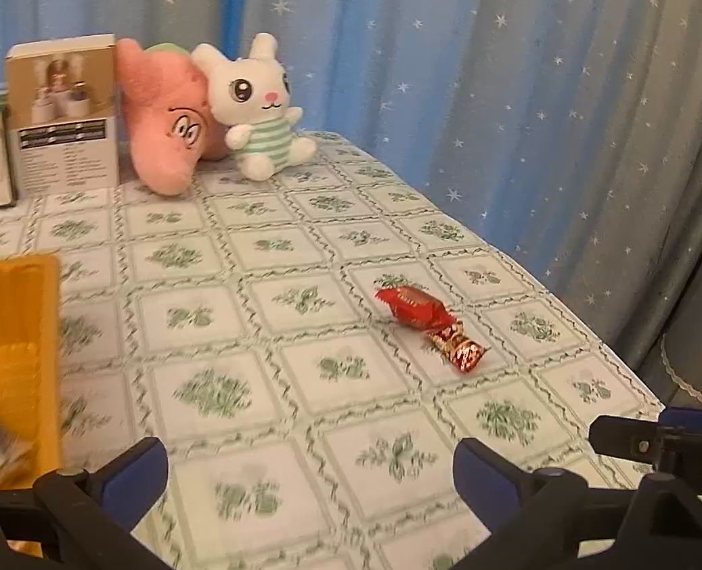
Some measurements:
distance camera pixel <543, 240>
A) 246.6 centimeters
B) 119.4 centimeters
B
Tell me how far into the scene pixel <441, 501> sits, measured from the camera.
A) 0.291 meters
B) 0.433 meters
A
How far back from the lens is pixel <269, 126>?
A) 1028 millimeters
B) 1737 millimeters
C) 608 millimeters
C
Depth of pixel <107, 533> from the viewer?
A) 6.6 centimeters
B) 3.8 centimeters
A
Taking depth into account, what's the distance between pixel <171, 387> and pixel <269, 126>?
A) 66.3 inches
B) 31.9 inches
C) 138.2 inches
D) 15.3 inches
D
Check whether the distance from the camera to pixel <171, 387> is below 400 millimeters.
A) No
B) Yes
B
